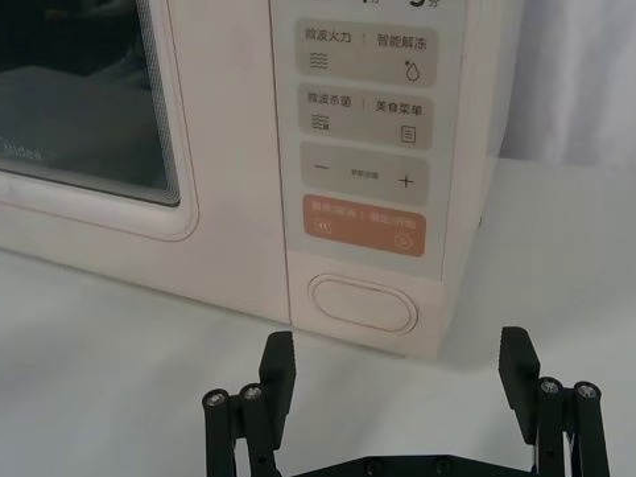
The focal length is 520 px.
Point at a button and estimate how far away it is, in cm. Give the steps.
Position in the image: (354, 301)
Endpoints: (311, 292), (416, 316)
Size in pixels = sqrt((416 - 311)**2 + (316 - 292)**2) = 108 px
True size ~ 5.7 cm
Depth = focal length * true size / size in pixels = 520 * 5.7 / 108 = 27.4 cm
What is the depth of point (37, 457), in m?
0.23
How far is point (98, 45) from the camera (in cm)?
24.4
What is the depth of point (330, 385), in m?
0.27
